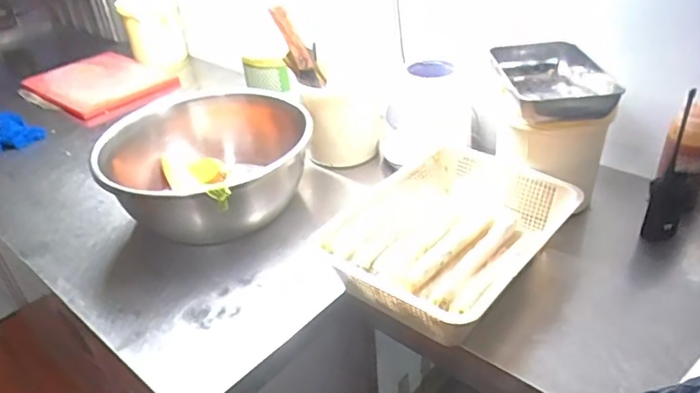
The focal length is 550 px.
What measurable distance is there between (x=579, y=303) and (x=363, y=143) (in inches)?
31.83

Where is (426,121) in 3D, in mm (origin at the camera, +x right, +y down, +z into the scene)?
(168, -164, 1209)

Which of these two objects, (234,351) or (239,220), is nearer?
(234,351)

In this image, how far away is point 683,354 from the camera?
65.3cm

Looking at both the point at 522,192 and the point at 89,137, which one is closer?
the point at 522,192

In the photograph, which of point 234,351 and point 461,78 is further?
point 461,78

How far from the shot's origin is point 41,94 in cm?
156.9

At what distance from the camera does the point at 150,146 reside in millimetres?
1049

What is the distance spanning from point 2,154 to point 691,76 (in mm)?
1408

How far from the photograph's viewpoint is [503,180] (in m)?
0.90

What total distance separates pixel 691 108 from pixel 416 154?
661 mm

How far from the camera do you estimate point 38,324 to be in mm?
1565

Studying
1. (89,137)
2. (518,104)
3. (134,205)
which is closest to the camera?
(518,104)

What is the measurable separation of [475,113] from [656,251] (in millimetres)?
412

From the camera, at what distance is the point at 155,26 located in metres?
1.65

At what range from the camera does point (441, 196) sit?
37.85 inches

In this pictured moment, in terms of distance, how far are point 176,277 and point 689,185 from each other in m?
0.80

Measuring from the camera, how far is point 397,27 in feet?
4.54

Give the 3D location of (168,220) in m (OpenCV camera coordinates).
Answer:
(-0.307, 0.041, 0.931)

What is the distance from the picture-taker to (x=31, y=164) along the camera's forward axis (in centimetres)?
128.1

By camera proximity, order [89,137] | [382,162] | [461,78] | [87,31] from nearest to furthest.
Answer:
1. [461,78]
2. [382,162]
3. [89,137]
4. [87,31]

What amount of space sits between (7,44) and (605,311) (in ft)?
7.74

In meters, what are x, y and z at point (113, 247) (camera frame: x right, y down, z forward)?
(-0.404, 0.087, 0.940)
